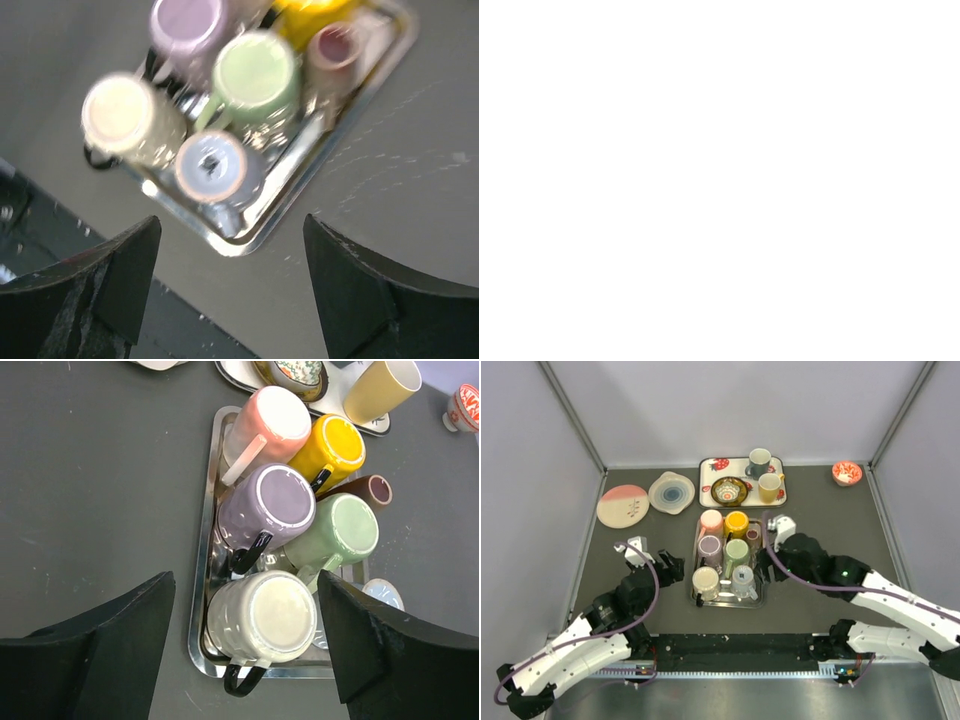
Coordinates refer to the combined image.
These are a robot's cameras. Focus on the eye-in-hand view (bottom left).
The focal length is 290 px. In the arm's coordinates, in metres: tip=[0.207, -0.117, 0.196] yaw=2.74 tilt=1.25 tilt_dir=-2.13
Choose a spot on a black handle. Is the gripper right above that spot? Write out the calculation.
Black handle: at (252, 678)
Spot straight below the gripper: (170, 612)
Error right in the picture ≈ 0.063 m
Error up in the picture ≈ -0.060 m
Picture right, in the arm's axes = (cos(yaw), sin(yaw)) = (cos(2.74), sin(2.74)) = (-0.920, 0.391)
Picture up, in the arm's axes = (-sin(yaw), cos(yaw)) = (-0.391, -0.920)
Move = error right * picture right + error up * picture up = 0.063 * (-0.920, 0.391) + (-0.060) * (-0.391, -0.920) = (-0.035, 0.080) m
New position = tip + move = (0.207, -0.117) + (-0.035, 0.080) = (0.172, -0.037) m
Distance to move = sqrt((-0.035)^2 + 0.080^2) = 0.087 m
Lined up (within 0.02 m)? 0.087 >= 0.02, so no
